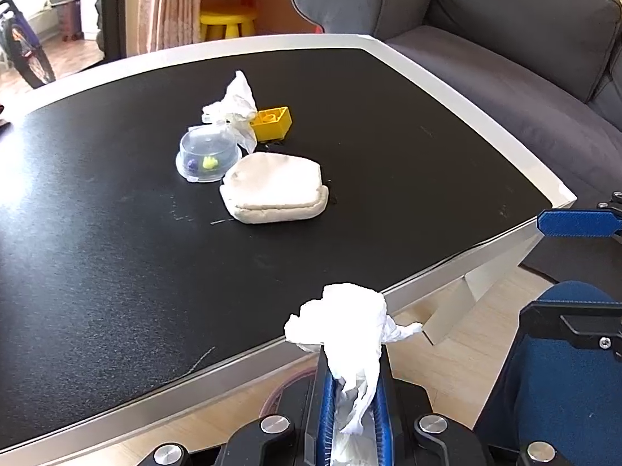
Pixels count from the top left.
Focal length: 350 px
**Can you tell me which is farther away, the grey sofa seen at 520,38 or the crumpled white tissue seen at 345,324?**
The grey sofa

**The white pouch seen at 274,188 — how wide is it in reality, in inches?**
Approx. 3.2 inches

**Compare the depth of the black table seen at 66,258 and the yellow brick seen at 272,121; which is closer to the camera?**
The black table

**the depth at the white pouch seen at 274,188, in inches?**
Approx. 10.1 inches

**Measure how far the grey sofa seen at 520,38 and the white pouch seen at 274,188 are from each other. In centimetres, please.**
Approx. 113.1 centimetres

